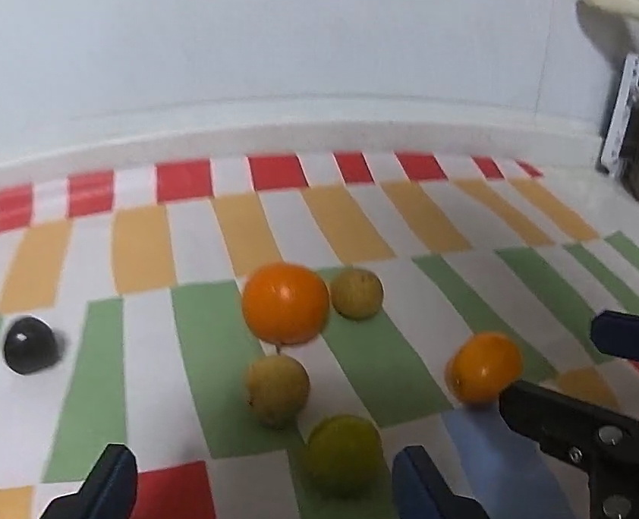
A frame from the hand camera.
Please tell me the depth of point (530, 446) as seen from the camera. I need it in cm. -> The depth is 17.8 centimeters.
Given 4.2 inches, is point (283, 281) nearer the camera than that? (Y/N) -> N
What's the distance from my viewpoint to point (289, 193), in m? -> 0.359 meters.
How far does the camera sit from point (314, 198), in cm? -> I'd say 35.4 centimeters.
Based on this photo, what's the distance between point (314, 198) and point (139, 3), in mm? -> About 205 millimeters apart.
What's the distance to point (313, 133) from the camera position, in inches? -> Estimated at 15.4 inches.
